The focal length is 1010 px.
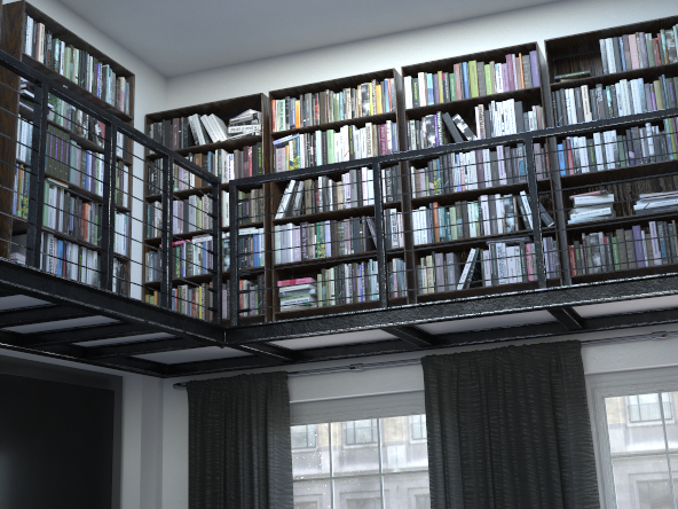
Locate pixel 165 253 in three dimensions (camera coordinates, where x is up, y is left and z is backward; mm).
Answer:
(6, 850, -5090)

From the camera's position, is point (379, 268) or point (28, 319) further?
point (379, 268)

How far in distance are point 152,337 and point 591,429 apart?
251cm

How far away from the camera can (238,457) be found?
6.29 metres

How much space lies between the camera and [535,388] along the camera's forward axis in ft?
18.7

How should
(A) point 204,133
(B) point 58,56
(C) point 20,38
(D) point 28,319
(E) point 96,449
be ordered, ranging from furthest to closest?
(A) point 204,133
(E) point 96,449
(B) point 58,56
(C) point 20,38
(D) point 28,319

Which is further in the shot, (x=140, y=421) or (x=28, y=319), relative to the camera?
(x=140, y=421)

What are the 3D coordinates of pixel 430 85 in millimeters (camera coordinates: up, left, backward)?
(1033, -556, -6143)

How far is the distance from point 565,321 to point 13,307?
2.76 meters

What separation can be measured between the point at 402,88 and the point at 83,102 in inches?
89.0

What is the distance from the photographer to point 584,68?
6073 mm

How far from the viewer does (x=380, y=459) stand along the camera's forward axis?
6.18 meters

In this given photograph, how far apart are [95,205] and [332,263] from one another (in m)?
1.44

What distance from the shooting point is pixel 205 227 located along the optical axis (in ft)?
21.4

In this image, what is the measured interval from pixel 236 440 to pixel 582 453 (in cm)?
210

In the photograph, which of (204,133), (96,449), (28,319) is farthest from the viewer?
(204,133)

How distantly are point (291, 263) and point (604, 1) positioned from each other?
2.52 meters

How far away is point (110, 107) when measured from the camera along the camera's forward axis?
5953 millimetres

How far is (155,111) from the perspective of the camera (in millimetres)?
6999

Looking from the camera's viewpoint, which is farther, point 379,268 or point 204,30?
point 204,30

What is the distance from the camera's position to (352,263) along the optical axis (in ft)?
20.6

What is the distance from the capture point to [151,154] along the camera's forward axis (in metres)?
6.76

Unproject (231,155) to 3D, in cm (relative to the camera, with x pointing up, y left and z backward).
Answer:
(64, 68, -656)
